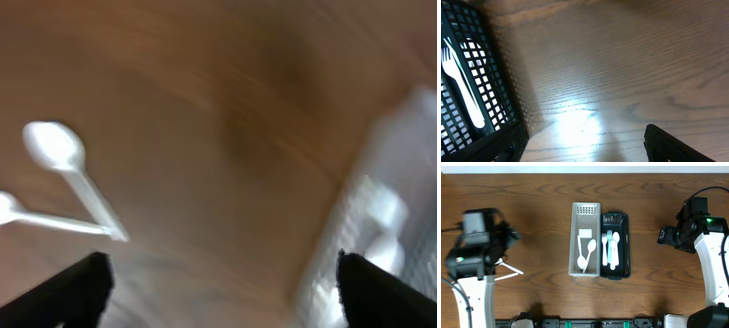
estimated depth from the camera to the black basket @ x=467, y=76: 0.17 meters
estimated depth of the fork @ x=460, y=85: 0.27 meters
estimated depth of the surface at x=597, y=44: 0.24 meters
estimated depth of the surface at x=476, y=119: 0.28 meters
